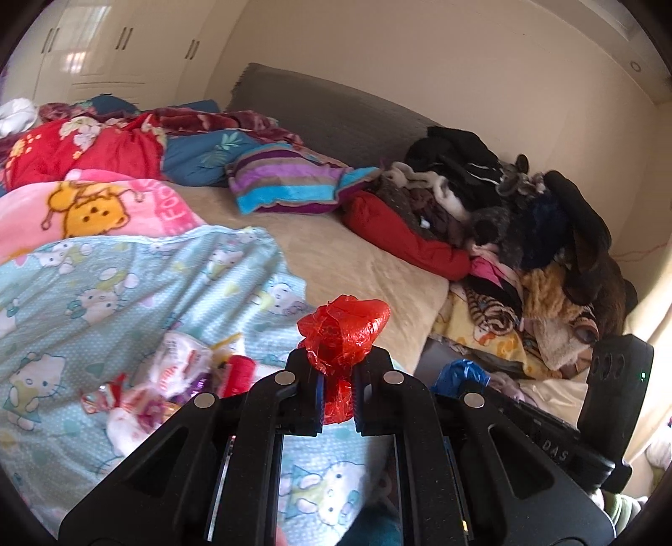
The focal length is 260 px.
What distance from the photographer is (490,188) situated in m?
0.871

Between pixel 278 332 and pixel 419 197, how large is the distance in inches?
29.50

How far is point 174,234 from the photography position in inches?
17.68

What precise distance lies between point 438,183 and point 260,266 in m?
0.769

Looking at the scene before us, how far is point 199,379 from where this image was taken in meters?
0.229

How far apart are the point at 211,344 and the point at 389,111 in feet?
5.228

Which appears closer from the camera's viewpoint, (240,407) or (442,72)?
(240,407)

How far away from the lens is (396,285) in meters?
0.695

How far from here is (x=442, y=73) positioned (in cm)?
127.7

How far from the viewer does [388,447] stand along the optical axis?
29.7 cm

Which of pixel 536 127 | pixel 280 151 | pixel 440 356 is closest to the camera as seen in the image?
pixel 280 151

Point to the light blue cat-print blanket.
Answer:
[105, 294]

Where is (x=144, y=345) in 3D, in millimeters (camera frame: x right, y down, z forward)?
(-246, 100, 255)

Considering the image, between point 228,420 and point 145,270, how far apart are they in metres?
0.404

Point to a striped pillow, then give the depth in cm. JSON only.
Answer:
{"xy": [290, 181], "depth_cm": 73.1}

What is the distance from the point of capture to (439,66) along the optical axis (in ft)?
4.151

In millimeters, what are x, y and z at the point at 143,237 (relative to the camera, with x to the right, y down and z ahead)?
(-359, -57, 385)

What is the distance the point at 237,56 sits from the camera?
183.5 cm

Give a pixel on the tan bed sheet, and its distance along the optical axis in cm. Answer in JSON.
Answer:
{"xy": [357, 269], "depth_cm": 68.1}

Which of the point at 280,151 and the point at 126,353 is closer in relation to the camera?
the point at 126,353
